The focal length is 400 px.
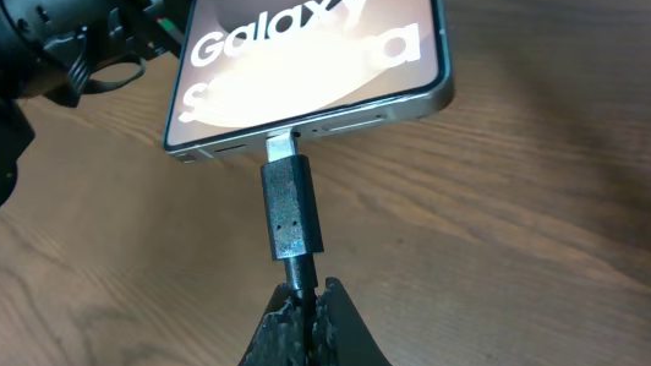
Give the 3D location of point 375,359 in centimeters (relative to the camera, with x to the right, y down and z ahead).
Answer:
(0.8, 2.8, 6.4)

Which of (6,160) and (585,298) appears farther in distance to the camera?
(585,298)

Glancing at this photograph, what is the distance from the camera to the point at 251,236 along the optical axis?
1.253 feet

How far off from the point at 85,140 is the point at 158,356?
383 millimetres

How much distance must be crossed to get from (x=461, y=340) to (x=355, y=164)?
0.166m

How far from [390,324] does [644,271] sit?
0.159 metres

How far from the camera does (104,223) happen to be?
1.586ft

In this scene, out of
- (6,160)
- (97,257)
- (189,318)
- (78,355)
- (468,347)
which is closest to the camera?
(6,160)

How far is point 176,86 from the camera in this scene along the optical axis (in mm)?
109

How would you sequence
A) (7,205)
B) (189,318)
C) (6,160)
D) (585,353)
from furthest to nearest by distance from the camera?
(7,205) → (189,318) → (585,353) → (6,160)

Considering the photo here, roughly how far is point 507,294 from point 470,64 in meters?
0.200

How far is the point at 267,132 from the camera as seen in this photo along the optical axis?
0.090 metres

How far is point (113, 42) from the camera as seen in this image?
0.509 ft

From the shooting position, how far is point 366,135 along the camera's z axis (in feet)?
1.232

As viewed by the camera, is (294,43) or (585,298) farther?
(585,298)

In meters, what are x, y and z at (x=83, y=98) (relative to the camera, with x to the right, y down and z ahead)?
(-0.413, -0.144, 0.644)

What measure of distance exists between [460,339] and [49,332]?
1.485 feet

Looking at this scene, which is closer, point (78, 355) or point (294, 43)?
point (294, 43)

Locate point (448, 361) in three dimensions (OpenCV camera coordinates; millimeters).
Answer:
(81, 119, 273)

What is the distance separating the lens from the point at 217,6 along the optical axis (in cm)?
11.6

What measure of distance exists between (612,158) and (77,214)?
584mm

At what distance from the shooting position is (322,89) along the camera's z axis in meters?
0.087

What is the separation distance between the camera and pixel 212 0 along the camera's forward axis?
0.388 feet
